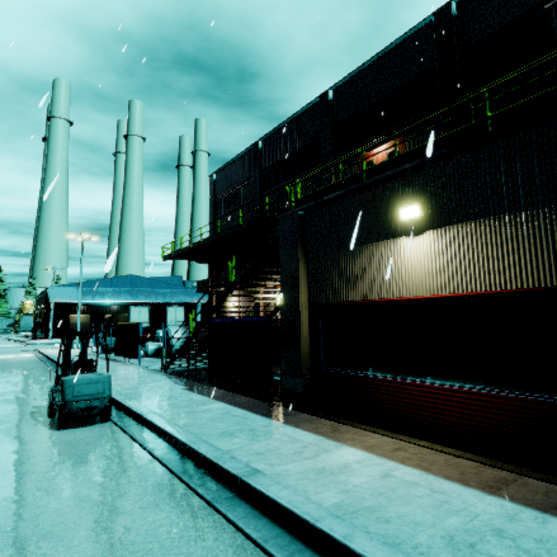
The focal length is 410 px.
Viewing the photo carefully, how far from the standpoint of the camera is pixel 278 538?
4525 millimetres

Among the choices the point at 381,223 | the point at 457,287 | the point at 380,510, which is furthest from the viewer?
the point at 381,223

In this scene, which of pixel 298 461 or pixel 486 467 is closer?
pixel 486 467

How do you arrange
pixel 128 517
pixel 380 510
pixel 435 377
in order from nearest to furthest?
pixel 380 510, pixel 128 517, pixel 435 377

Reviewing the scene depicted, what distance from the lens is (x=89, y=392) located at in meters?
10.1

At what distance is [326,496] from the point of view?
499 cm

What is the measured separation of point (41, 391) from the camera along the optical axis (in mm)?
16095

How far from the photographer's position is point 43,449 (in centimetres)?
860

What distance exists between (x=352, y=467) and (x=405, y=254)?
3905mm

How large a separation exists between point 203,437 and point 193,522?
2.70 meters

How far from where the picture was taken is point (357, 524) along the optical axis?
424 cm

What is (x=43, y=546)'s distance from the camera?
193 inches

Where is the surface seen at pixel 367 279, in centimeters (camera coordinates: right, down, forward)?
(193, 1, 854)

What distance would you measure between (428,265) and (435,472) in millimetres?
3406

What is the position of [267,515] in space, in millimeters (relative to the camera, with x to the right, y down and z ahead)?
(-107, 2829, 5055)

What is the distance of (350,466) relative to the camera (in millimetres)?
5928

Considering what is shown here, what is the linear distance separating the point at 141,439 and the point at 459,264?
7.06m

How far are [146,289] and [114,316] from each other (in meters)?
9.91

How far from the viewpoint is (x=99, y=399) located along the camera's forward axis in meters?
10.3

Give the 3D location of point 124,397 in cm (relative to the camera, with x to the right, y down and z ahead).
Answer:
(-430, 336, 1226)

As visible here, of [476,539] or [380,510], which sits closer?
[476,539]

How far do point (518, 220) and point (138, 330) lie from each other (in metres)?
20.5

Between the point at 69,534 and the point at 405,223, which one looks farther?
the point at 405,223
